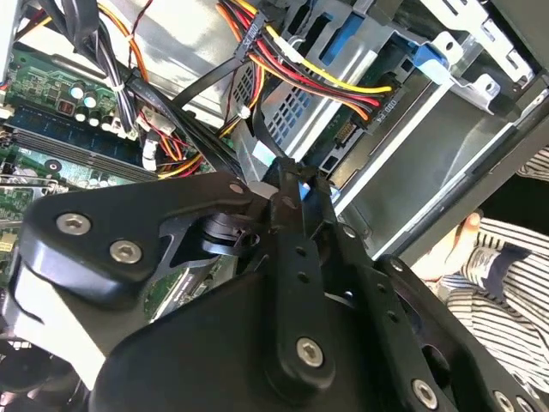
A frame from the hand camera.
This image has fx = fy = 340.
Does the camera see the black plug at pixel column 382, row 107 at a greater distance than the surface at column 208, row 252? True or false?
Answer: True.
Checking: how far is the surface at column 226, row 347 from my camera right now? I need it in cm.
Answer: 6.4 cm.
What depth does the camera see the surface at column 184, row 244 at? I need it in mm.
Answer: 102 mm.
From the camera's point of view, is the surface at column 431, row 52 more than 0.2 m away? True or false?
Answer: False.
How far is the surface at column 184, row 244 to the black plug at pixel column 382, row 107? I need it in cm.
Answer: 9.9 cm.
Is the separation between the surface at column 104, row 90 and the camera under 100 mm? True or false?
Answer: False.
